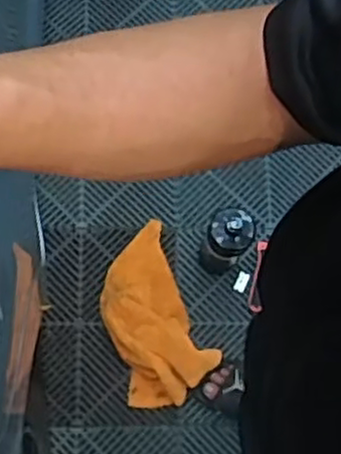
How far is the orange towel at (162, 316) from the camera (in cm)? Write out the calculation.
Opposite edges: (116, 257), (185, 402)
Actual span ≈ 31.8 cm
Span in the image = √((185 - 116)² + (402 - 257)²) = 161 px
Focal length ≈ 720 px
Distance from the camera = focal length × actual span / span in the image = 720 × 31.8 / 161 = 142.2 cm
